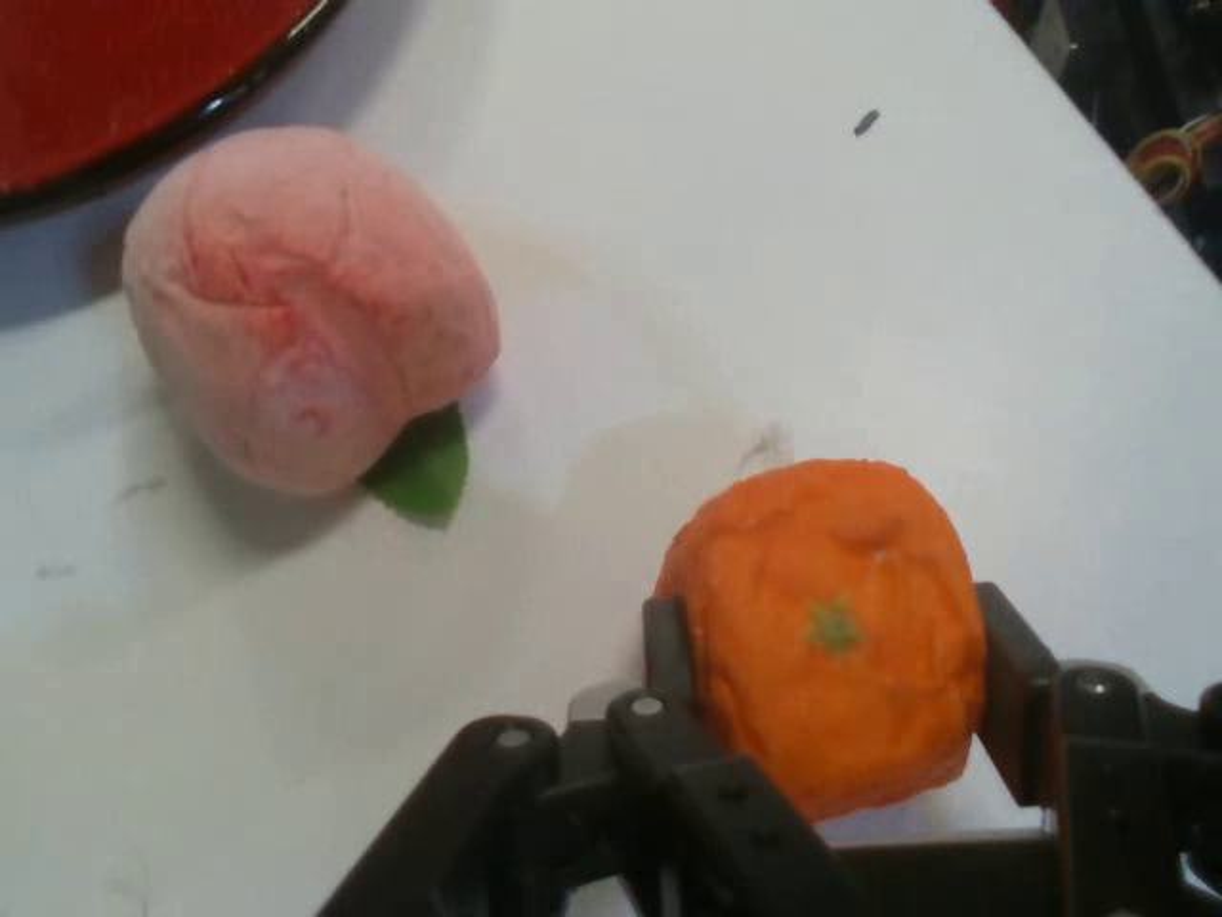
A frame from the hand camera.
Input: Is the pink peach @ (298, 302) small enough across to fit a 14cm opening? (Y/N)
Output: Y
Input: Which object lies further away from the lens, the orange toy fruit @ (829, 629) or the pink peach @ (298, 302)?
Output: the pink peach
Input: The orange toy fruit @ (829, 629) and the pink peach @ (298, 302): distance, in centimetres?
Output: 11.2cm
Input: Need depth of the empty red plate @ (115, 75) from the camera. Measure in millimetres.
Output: 295mm
